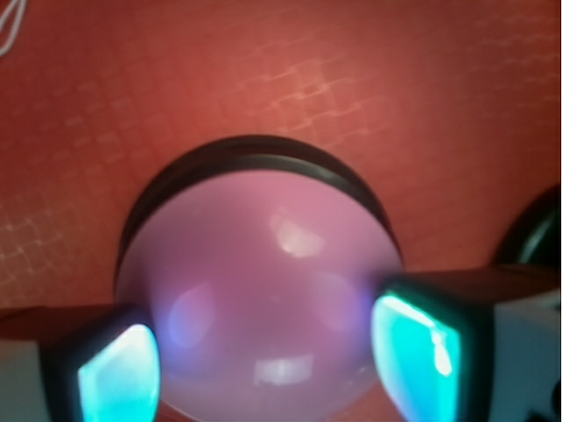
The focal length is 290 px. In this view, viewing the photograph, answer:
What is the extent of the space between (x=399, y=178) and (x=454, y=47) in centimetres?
4.8

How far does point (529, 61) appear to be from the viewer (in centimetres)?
9.4

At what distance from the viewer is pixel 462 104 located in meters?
0.093

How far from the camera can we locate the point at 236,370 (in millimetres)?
66

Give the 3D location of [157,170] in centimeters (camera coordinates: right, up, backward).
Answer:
(-3.4, 1.4, -8.9)

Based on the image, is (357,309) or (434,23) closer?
(357,309)

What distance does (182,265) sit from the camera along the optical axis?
6.1cm

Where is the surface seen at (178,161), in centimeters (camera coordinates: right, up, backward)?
(-2.6, 1.6, -8.5)

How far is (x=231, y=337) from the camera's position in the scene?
0.211 ft

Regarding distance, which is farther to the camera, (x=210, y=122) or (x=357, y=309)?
(x=210, y=122)

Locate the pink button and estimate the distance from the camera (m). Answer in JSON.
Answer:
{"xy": [263, 281], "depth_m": 0.062}

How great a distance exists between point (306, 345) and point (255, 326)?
1.3cm

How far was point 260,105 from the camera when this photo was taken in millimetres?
88

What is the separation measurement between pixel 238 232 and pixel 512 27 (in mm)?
123

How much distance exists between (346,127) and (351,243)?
0.045 metres

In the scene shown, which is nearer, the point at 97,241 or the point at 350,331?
the point at 350,331

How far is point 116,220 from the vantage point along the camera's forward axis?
0.298 feet

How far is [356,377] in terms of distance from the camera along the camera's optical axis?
0.230ft
